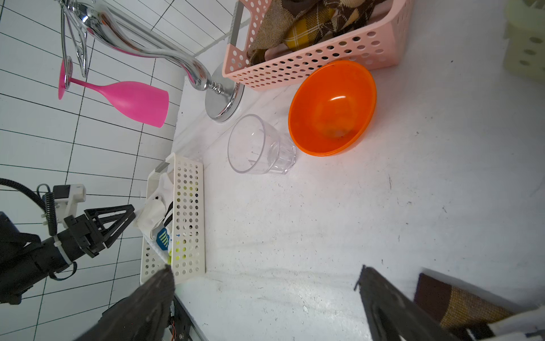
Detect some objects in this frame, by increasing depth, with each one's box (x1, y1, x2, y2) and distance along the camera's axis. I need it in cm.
- pink plastic basket: [222, 0, 414, 91]; 20.2 cm
- orange plastic bowl: [288, 61, 376, 156]; 27.6 cm
- brown plaid cloth: [248, 0, 383, 65]; 30.4 cm
- white plastic basket: [140, 153, 205, 284]; 43.0 cm

